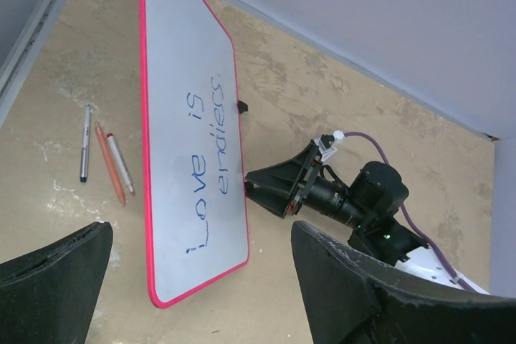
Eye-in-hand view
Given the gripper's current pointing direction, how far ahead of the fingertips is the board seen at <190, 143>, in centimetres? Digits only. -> 20
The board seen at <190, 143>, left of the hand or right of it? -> left
